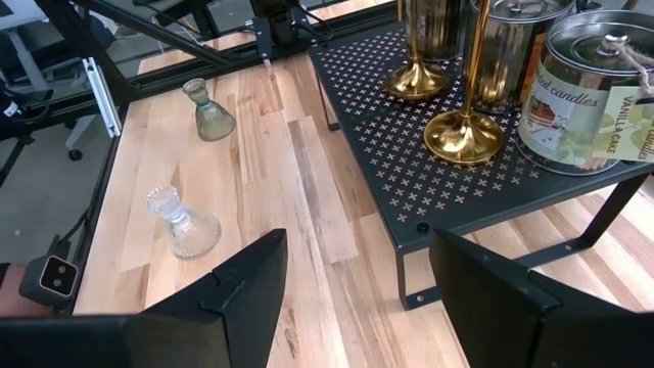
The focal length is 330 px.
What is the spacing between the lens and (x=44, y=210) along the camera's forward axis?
0.56m

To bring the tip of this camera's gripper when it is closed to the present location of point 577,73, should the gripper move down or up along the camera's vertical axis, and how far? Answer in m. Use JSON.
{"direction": "up", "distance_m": 0.089}

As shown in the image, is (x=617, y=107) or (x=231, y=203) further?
(x=231, y=203)

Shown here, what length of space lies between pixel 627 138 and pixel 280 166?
40.4cm

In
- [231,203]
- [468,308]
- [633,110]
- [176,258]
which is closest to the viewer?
[468,308]

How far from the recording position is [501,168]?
10.65 inches

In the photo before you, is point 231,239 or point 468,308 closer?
point 468,308

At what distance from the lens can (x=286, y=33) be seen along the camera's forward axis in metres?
0.69

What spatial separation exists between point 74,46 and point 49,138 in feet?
0.72

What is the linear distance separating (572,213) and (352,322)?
28.3 centimetres

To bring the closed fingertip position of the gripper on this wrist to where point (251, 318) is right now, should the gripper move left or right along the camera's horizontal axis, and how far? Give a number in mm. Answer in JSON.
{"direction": "left", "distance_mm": 28}

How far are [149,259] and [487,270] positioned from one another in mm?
470

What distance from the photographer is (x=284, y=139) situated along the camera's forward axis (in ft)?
1.80

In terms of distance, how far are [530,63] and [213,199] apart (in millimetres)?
424

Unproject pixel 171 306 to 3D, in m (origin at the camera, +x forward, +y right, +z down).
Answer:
(0.059, -0.029, 0.022)

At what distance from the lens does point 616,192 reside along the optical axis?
0.29 m

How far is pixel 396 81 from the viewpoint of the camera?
1.144 ft

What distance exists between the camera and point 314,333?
346mm

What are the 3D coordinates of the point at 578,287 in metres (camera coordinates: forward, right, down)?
(0.331, 0.248, 0.103)

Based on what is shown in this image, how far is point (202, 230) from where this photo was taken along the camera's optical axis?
0.43 meters

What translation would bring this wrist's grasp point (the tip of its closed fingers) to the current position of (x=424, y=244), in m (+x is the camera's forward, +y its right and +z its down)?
(0.135, 0.057, 0.025)

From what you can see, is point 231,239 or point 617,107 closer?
point 617,107

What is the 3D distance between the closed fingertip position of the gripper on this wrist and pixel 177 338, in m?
0.07

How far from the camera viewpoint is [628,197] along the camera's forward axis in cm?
29.2

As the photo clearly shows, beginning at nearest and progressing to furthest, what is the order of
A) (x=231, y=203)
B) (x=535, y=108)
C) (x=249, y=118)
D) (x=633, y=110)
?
(x=633, y=110) → (x=535, y=108) → (x=231, y=203) → (x=249, y=118)

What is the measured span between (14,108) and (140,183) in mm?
433

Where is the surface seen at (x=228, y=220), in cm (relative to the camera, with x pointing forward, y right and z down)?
(46.0, -14.6, 4.8)
